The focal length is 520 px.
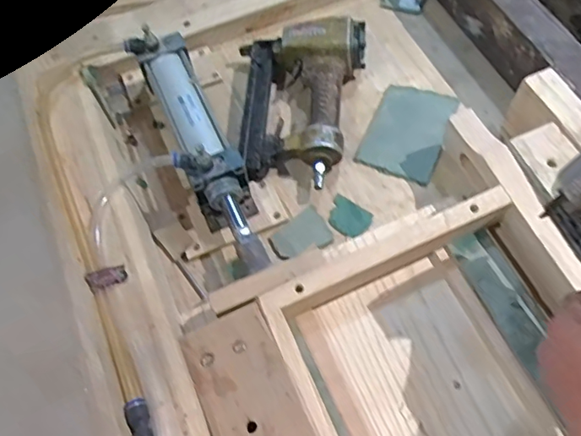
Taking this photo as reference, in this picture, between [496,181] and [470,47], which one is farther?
[470,47]

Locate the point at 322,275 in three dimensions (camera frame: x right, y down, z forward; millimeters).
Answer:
(30, 55, 495)

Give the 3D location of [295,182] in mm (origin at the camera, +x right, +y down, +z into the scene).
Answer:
(7, -43, 623)

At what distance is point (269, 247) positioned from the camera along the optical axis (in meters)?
0.586

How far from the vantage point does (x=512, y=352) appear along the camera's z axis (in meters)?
0.500

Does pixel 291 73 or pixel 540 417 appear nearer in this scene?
pixel 540 417

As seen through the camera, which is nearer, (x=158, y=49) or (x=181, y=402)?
(x=181, y=402)

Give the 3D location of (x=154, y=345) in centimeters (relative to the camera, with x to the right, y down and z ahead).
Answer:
(-11.9, 11.1, 46.0)

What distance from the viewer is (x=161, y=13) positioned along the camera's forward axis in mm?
750

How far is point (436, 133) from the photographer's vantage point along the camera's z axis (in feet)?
2.091

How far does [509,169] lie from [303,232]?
0.739 ft

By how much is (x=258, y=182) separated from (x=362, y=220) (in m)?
0.129

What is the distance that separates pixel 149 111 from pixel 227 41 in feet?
0.494

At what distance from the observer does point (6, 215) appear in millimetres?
443

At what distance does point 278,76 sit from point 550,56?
0.323m

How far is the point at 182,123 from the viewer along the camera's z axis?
22.93 inches

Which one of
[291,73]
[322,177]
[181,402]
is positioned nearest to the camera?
[181,402]

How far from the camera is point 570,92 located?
565 mm

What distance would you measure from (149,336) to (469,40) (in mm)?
550

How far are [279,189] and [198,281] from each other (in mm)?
142

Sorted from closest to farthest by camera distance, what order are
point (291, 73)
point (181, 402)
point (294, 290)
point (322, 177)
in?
point (181, 402) → point (294, 290) → point (322, 177) → point (291, 73)

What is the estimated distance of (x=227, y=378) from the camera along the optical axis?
457 millimetres

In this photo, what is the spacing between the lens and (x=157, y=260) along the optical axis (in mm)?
578
